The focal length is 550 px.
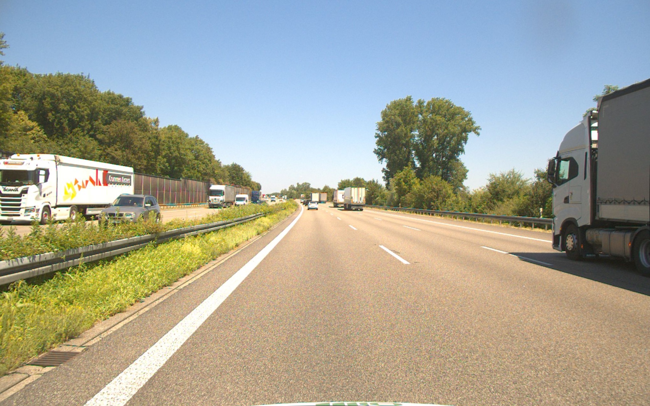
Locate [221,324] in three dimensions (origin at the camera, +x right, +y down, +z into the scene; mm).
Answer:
(-1366, 1497, 6876)

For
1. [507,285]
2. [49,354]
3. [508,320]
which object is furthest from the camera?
[507,285]

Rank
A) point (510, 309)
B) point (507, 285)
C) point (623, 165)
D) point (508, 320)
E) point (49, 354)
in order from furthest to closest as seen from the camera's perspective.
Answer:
point (623, 165) > point (507, 285) > point (510, 309) > point (508, 320) > point (49, 354)

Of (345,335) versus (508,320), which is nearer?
(345,335)

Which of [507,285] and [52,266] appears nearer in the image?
[52,266]

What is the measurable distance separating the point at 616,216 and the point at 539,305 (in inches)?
257

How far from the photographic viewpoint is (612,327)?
6791mm

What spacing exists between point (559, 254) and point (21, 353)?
15.2 m

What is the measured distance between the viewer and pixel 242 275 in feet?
37.3

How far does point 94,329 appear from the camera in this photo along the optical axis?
22.0 feet

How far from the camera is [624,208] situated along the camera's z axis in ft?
42.4

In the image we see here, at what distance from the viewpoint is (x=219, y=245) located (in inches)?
618

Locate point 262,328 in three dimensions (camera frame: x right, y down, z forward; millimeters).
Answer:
(-834, 1509, 6712)

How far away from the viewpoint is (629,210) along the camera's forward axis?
41.6 ft

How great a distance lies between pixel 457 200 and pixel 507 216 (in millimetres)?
33764

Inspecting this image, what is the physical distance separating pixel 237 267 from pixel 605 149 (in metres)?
9.68

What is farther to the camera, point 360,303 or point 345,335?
point 360,303

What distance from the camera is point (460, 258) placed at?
49.9 ft

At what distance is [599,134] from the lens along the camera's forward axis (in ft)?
46.9

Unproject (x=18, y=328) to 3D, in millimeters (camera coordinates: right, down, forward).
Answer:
(-3150, 1241, 5519)

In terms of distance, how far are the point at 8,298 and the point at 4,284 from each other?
0.20m

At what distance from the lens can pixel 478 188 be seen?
57330mm

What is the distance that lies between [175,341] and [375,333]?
2280 millimetres
